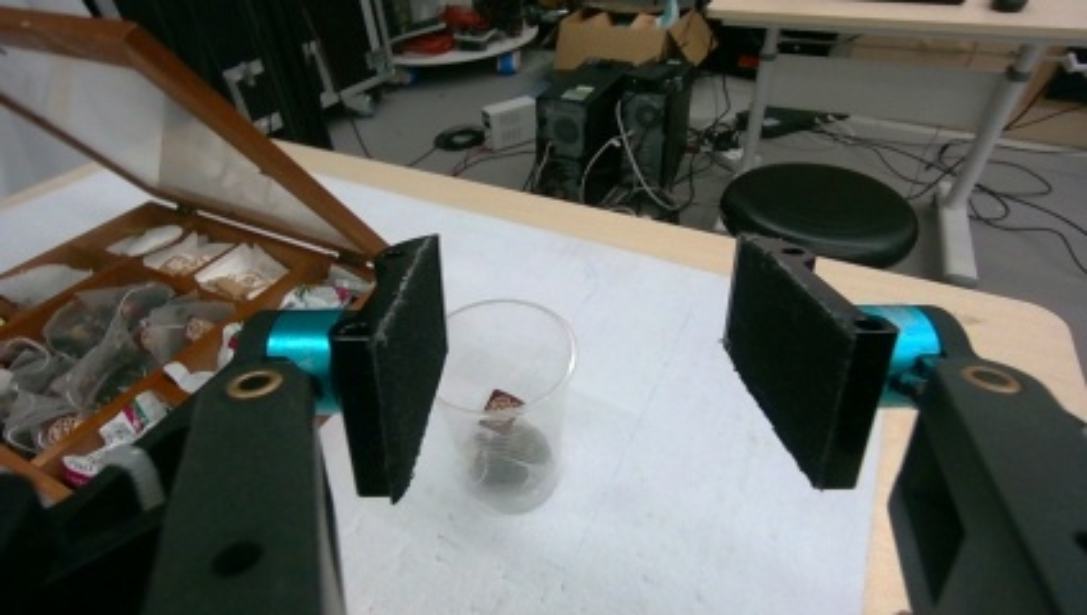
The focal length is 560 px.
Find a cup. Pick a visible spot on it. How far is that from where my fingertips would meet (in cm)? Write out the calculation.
Where the fingertips would meet: at (587, 339), depth ≈ 11.2 cm
Cup: at (511, 360), depth ≈ 28.1 cm
Forward = object depth - fingertip depth = 28.1 - 11.2 = 16.9 cm
Right of the fingertips ≈ -2.5 cm
Down from the fingertips ≈ 2.0 cm
Distance = √(forward² + right² + down²) = √(16.9² + (-2.5)² + 2.0²) = 17.2 cm
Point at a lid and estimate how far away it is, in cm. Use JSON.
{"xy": [96, 83], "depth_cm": 25.2}
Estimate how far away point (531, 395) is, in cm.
29.0
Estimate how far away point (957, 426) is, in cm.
6.3
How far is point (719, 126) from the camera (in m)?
2.133
